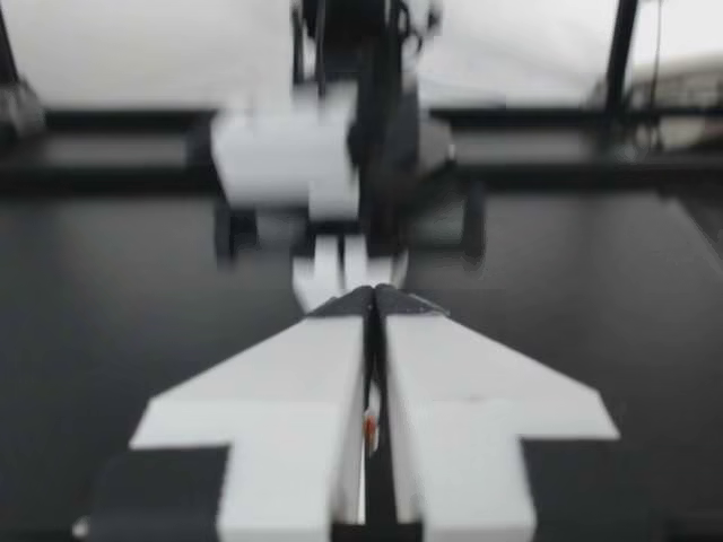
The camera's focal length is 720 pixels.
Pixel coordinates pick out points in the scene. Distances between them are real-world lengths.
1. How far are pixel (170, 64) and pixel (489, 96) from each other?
422 millimetres.
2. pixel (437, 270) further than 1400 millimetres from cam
No.
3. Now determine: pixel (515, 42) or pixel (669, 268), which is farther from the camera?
Pixel (515, 42).
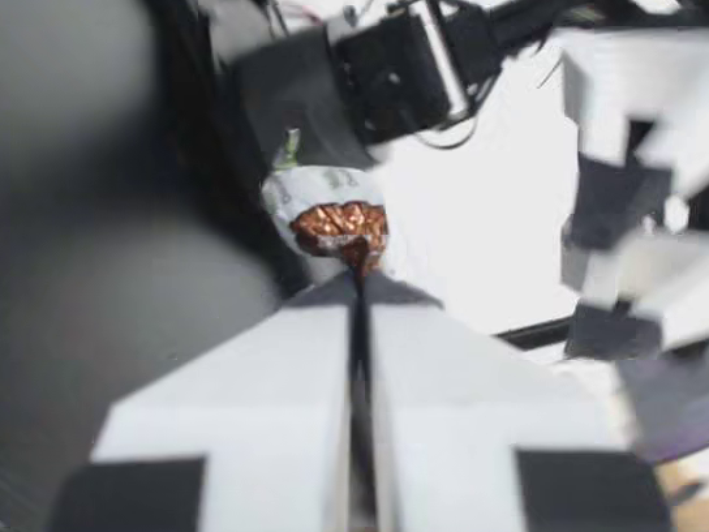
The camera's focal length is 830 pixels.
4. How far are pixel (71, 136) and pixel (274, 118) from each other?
179 millimetres.
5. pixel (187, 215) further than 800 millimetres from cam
No.
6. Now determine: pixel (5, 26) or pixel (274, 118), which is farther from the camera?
Pixel (274, 118).
